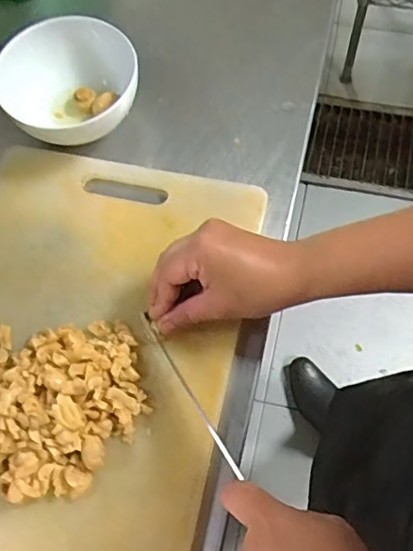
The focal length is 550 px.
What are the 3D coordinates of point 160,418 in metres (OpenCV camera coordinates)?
(-0.035, 0.108, 0.410)

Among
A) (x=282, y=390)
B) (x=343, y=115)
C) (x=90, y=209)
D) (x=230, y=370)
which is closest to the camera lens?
(x=230, y=370)

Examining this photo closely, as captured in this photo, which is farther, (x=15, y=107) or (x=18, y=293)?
(x=15, y=107)

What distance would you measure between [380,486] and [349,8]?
69.83 inches

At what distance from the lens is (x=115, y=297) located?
0.456 meters

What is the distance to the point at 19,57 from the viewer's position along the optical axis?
52.6 cm

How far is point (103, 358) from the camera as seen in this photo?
1.357ft

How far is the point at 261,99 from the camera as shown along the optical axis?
564 millimetres

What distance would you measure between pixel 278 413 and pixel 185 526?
3.030ft

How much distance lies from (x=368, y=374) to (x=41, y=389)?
41.39 inches

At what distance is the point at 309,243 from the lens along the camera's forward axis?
15.26 inches

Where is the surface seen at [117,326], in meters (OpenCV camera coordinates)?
(-0.072, 0.042, 0.440)

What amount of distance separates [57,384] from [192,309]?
0.370 ft

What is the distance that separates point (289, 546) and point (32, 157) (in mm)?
411

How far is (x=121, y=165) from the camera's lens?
0.517m

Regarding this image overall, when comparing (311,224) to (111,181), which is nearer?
(111,181)

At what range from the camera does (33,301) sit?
460 millimetres

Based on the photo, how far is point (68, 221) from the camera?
0.493 metres

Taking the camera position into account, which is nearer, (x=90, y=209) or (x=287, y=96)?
(x=90, y=209)

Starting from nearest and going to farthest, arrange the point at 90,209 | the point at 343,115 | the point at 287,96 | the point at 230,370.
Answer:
the point at 230,370 → the point at 90,209 → the point at 287,96 → the point at 343,115

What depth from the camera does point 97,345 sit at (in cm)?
42.6

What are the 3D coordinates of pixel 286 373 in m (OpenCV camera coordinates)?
(0.194, 0.238, 1.322)

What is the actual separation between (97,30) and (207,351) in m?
0.318
